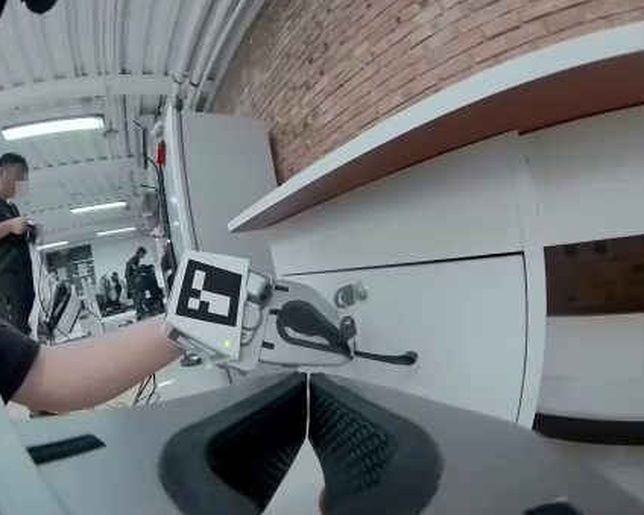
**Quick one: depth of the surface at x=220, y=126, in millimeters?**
1085

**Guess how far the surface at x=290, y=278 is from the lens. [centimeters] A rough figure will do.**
34

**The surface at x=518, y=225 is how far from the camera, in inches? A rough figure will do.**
5

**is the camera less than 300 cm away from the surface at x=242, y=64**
yep

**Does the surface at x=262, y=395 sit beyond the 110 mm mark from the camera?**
nope

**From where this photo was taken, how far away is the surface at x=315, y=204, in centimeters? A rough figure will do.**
27

